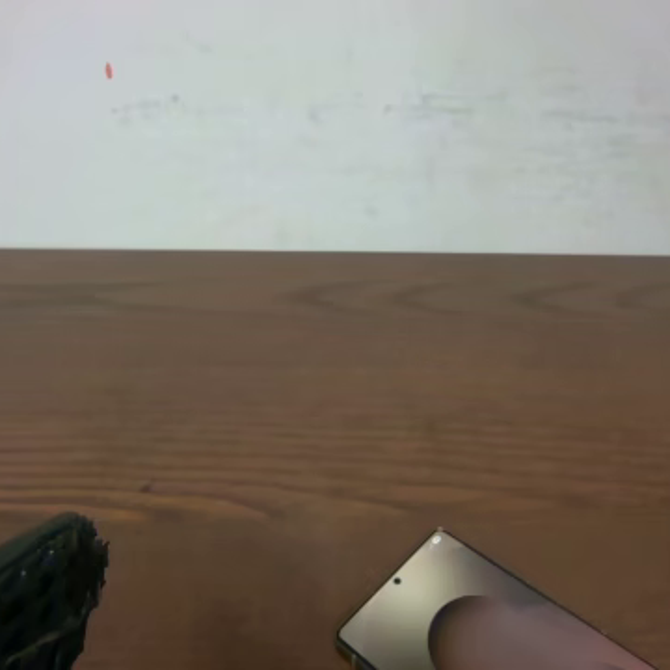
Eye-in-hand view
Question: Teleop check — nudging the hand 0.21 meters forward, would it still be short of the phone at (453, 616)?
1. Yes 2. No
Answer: 2.

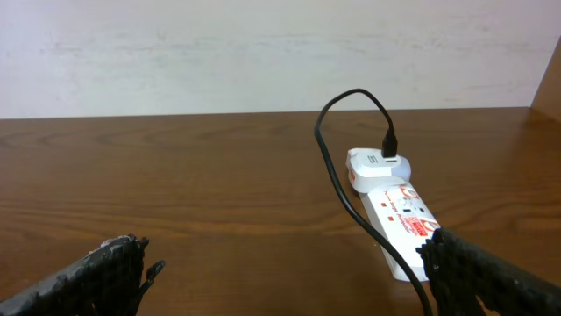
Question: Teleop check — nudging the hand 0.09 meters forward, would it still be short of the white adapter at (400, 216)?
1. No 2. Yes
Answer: 2.

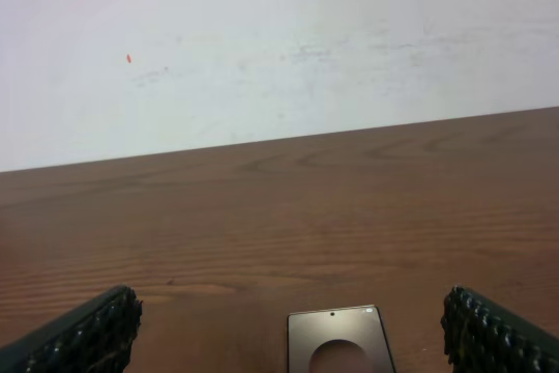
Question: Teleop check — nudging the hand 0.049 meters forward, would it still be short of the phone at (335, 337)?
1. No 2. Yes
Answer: 2.

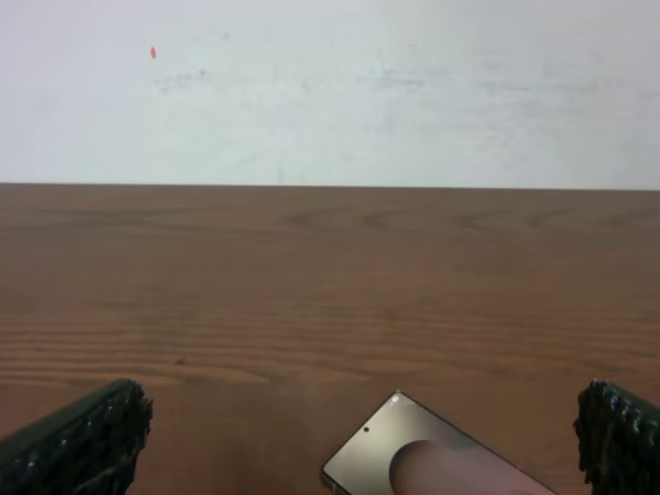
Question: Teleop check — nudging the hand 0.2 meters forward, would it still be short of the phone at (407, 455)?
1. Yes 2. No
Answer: 2.

